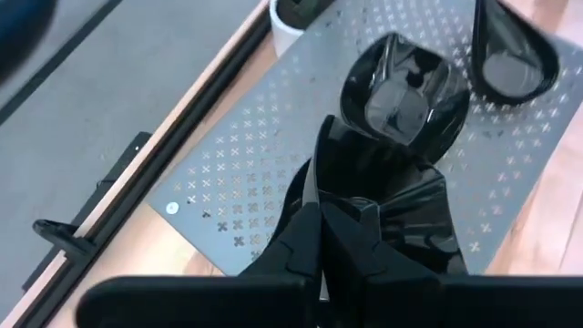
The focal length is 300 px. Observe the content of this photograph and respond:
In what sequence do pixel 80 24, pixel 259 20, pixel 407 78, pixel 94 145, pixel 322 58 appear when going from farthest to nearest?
1. pixel 80 24
2. pixel 94 145
3. pixel 259 20
4. pixel 322 58
5. pixel 407 78

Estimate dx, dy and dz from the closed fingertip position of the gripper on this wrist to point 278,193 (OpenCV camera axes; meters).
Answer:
(-0.021, 0.000, 0.107)

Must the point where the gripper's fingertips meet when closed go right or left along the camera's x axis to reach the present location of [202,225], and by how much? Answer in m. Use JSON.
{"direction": "left", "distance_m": 0.075}

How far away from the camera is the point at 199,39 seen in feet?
5.089

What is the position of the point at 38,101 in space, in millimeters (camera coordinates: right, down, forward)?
(-1277, -328, 1461)

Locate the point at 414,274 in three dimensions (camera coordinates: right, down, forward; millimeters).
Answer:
(24, 21, 57)

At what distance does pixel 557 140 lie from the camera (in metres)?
0.221

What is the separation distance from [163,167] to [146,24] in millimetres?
1608

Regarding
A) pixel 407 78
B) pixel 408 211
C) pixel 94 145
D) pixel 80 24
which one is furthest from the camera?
pixel 80 24

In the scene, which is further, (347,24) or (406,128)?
(347,24)

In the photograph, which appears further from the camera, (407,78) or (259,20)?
(259,20)

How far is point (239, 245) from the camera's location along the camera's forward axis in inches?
8.05

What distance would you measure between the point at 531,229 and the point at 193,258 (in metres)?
0.382

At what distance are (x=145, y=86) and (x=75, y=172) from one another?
1.694 feet

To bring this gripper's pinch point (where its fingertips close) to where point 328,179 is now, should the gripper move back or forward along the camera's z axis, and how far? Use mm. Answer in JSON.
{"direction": "forward", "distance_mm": 36}

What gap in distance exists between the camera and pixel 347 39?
0.261m

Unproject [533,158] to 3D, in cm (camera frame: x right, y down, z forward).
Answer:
(17.8, -0.6, 21.7)

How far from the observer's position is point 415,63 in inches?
8.63

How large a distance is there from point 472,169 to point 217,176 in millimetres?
190

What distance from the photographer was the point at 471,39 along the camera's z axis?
255 millimetres

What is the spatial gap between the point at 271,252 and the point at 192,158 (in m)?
0.177

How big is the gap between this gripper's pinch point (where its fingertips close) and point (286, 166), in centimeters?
11.6

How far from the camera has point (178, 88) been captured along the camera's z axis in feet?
4.767

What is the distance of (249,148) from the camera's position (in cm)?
22.9

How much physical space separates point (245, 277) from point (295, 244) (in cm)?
3.7

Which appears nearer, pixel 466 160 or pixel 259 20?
pixel 466 160

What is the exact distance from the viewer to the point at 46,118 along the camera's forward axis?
1.425 m
